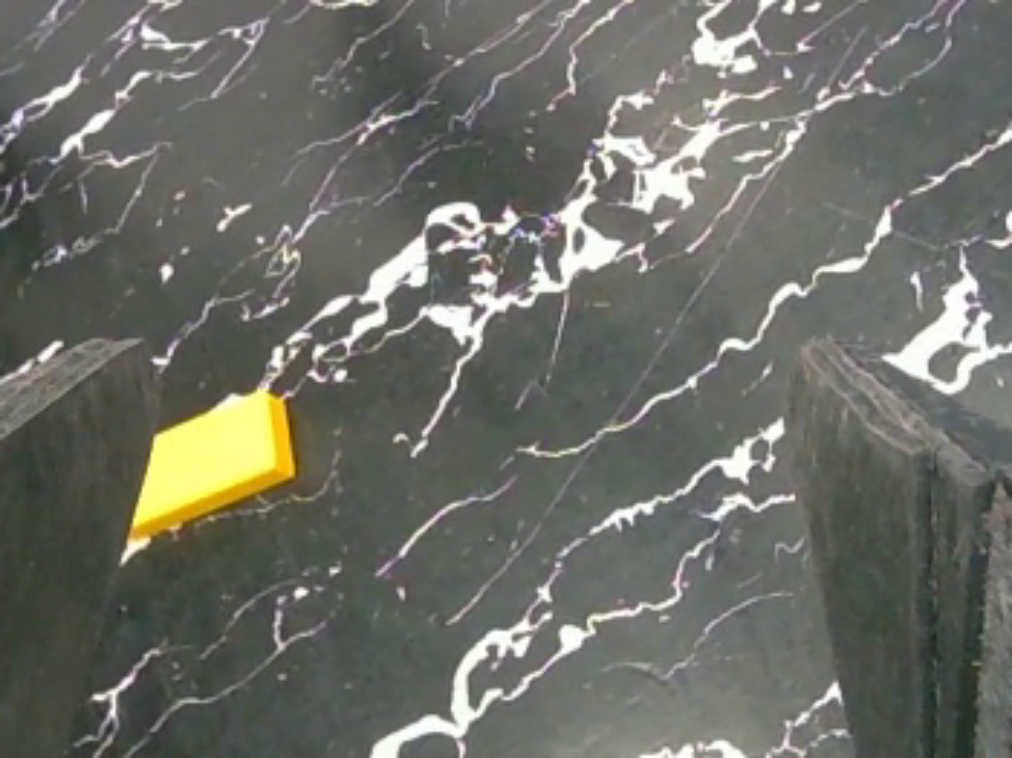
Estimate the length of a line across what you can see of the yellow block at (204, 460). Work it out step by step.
Actual size ≈ 3.2 cm
Edges: (188, 420), (222, 503)
Apparent size = √((222 - 188)² + (503 - 420)²) = 90 px
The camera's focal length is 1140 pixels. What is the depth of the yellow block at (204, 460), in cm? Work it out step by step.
Depth = focal length · actual size / apparent size = 1140 · 3.2 / 90 = 40.5 cm
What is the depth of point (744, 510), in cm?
32.2
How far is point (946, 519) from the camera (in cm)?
9.9
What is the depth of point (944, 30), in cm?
36.3
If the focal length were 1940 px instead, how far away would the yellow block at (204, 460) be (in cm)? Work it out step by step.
Depth = focal length · actual size / apparent size = 1940 · 3.2 / 90 = 69.0 cm
